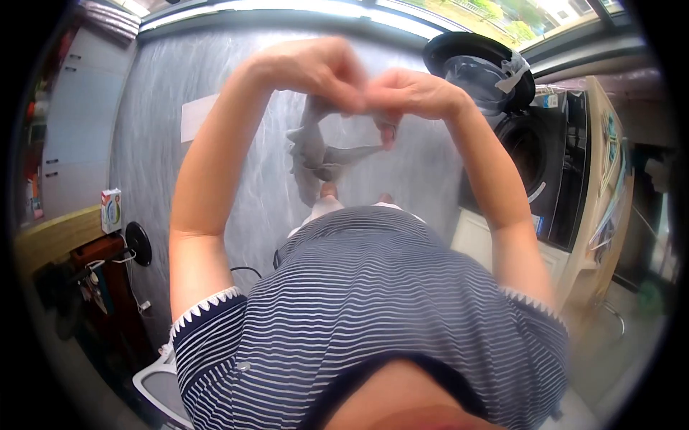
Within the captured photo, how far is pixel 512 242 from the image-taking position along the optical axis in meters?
0.216

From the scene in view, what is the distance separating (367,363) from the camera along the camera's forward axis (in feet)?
0.419

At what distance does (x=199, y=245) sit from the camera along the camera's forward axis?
20.6cm

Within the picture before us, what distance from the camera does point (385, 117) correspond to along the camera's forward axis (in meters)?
0.223

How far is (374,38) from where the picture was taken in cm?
101.5

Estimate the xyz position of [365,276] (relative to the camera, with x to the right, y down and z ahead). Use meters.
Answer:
(0.016, 0.065, 0.202)

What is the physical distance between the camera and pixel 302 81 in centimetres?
16.2

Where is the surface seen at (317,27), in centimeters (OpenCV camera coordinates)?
(-17.9, -105.7, 97.0)

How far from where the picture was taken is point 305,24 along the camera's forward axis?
0.954m

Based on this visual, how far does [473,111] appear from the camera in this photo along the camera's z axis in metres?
0.210

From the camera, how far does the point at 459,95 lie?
0.202 meters

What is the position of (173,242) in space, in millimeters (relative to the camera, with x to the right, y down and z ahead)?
(-198, 40, 189)
